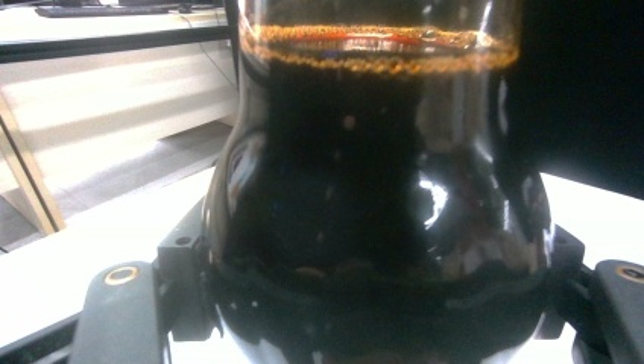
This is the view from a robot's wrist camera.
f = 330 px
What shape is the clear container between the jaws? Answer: It is rounded, with a narrower upper part that widens into a bulging body.
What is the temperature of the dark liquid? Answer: Can't tell from the photo.
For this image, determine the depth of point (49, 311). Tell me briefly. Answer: About 24.1cm from the camera.
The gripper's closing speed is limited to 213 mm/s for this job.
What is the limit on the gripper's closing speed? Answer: The closing speed is limited to 213 mm/s.
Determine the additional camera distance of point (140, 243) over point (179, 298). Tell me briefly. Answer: Estimated 22.7cm.
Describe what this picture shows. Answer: A gripper with dark jaws is around a clear container of very dark liquid, with a white surface below and a desk in the background.
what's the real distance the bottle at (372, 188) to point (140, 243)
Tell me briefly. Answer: About 30.2cm apart.
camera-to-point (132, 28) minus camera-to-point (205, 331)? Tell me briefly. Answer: Roughly 93.9cm farther from the camera.
